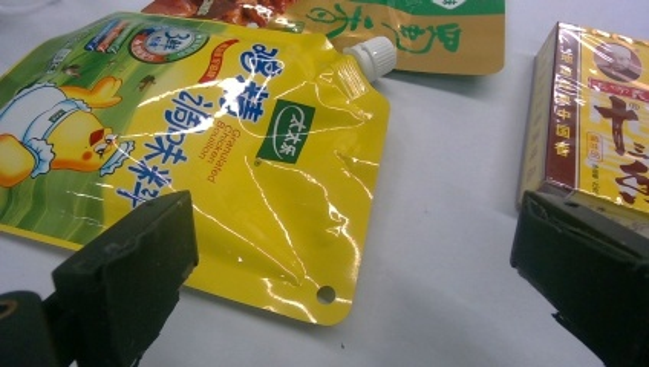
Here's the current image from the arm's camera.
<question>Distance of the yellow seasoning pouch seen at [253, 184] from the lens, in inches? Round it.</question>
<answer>5</answer>
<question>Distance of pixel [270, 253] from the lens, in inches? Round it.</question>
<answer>5</answer>
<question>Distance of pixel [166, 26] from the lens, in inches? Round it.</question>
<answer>7</answer>
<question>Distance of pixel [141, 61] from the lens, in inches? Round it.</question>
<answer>7</answer>
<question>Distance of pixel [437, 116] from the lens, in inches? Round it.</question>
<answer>7</answer>
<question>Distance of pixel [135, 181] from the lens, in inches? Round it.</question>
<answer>5</answer>
